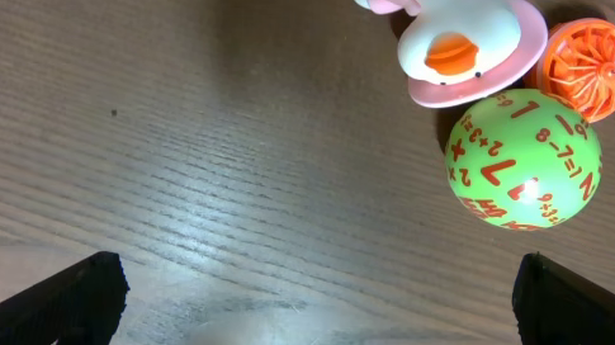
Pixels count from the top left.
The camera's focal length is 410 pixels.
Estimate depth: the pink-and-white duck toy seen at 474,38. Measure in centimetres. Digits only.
16.7
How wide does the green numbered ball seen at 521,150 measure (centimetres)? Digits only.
6.1
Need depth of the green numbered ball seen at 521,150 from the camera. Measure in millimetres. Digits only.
166
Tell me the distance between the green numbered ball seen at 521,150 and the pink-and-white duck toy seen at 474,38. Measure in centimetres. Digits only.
4.9
